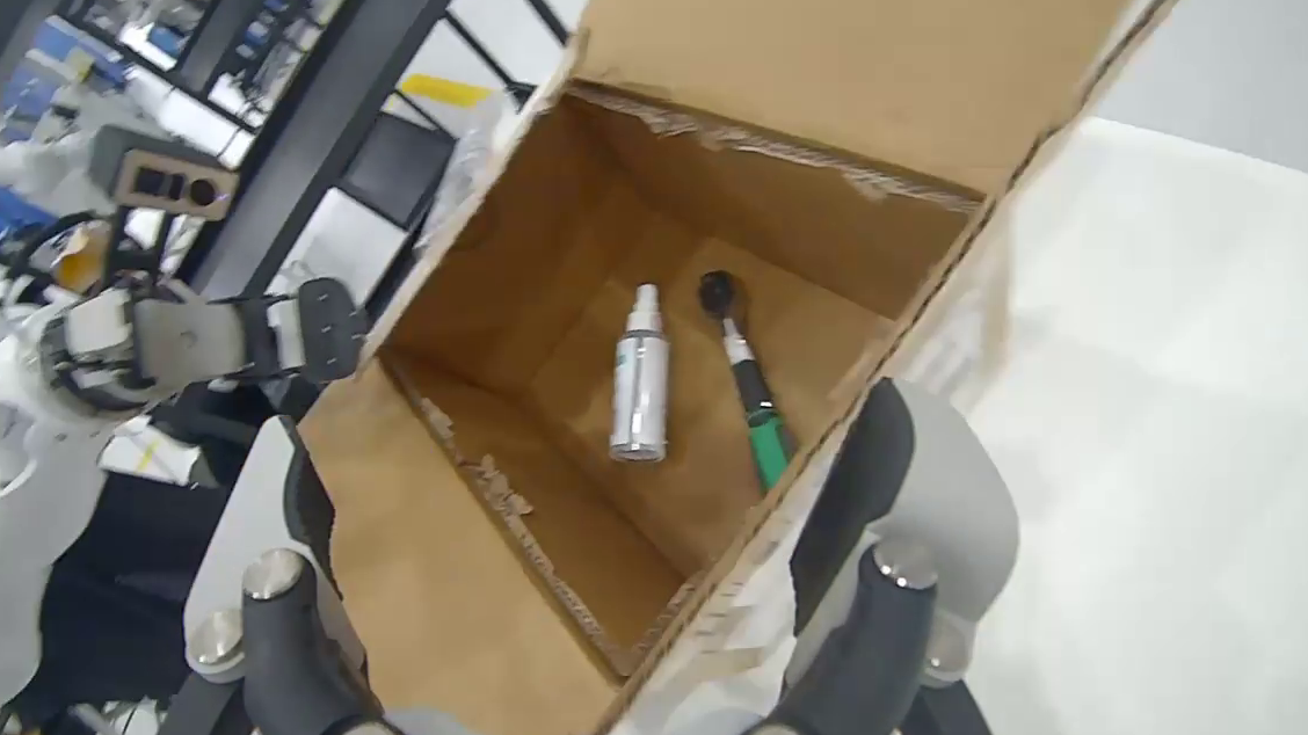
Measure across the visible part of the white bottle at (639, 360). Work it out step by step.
Physical size ≈ 13.4 cm
Edge pixels: (637, 460), (642, 285)
Size in pixels = √((642 − 637)² + (460 − 285)²) = 175 px
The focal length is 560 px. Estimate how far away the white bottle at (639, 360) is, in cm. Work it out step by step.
Depth = focal length × physical size ÷ size in pixels = 560 × 13.4 ÷ 175 = 42.9 cm
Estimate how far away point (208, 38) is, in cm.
138.1
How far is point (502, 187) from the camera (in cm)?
39.8
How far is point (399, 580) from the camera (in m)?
0.289
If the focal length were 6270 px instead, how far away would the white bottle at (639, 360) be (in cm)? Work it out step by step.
Depth = focal length × physical size ÷ size in pixels = 6270 × 13.4 ÷ 175 = 480.1 cm
